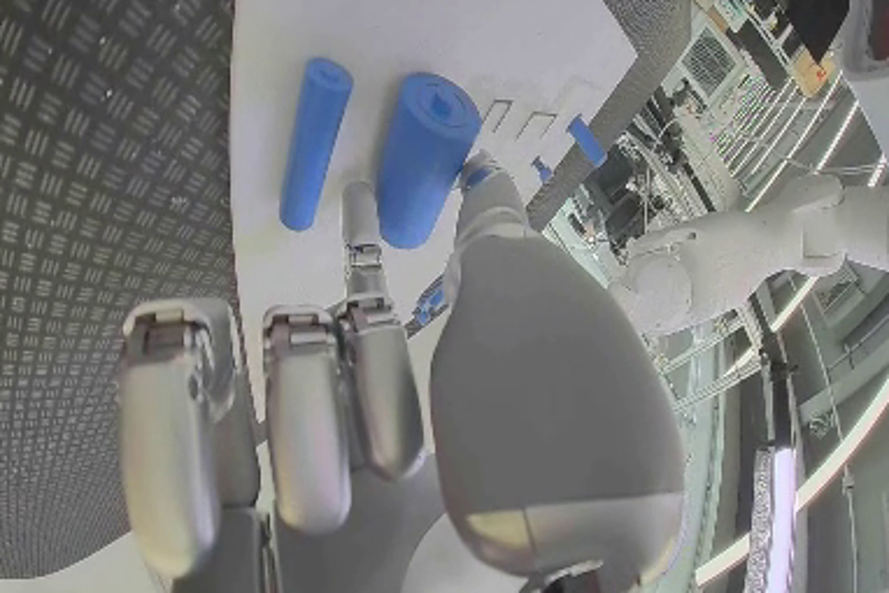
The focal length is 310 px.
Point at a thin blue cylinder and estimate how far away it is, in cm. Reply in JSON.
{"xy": [315, 140], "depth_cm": 8.6}
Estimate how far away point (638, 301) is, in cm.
34.0
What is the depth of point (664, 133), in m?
0.63
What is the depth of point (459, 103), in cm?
11.5
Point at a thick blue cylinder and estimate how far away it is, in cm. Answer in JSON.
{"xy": [424, 154], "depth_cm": 11.2}
